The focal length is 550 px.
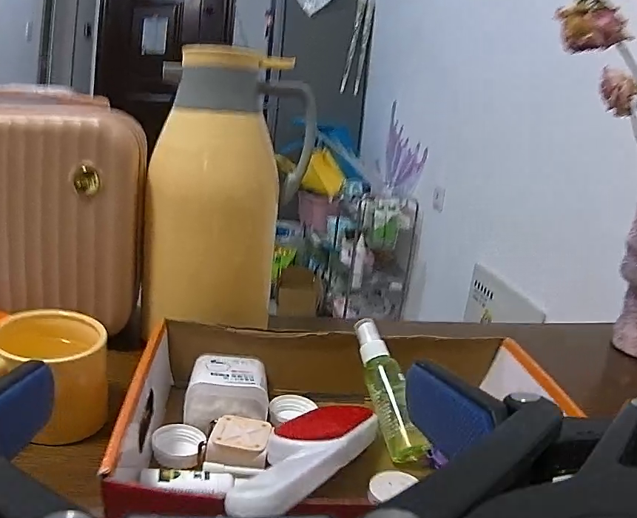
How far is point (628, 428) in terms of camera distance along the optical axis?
8.7 centimetres

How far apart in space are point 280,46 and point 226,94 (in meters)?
2.62

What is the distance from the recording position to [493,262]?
5.276 feet

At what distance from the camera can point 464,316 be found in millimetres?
1772

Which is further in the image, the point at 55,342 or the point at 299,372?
the point at 299,372

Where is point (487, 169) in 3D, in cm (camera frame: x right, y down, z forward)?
(53.7, -27.3, 166.9)

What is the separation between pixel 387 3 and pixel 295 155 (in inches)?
37.67

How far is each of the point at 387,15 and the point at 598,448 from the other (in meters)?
2.90

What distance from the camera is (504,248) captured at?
154.8 centimetres

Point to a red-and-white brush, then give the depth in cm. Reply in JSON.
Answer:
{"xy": [308, 446], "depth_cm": 32.6}

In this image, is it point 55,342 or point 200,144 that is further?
point 200,144

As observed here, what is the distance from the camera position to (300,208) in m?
3.00

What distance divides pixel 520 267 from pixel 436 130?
0.81 m

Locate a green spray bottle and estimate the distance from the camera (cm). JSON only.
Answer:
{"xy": [390, 402], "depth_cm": 42.8}

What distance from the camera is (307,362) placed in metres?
0.50

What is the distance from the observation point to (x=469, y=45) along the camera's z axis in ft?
5.79

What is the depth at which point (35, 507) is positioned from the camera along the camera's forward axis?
0.06m

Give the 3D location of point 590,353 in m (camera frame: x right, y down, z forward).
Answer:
(0.372, 0.129, 0.678)

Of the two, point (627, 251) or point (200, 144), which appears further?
point (627, 251)
